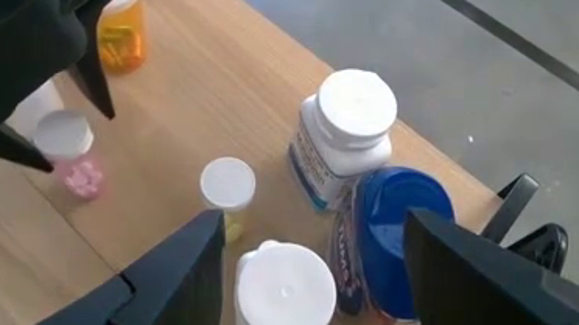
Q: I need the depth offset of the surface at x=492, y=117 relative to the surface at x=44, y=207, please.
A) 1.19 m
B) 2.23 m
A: A
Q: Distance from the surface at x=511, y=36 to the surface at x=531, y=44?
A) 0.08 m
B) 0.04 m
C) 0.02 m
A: A
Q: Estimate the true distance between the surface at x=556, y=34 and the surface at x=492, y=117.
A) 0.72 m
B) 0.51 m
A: B
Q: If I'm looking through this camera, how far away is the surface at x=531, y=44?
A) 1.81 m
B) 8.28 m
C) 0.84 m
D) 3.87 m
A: A
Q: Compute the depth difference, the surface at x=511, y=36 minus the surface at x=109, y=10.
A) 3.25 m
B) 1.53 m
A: B
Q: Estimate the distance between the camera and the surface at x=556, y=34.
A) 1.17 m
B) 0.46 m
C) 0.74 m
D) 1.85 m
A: D
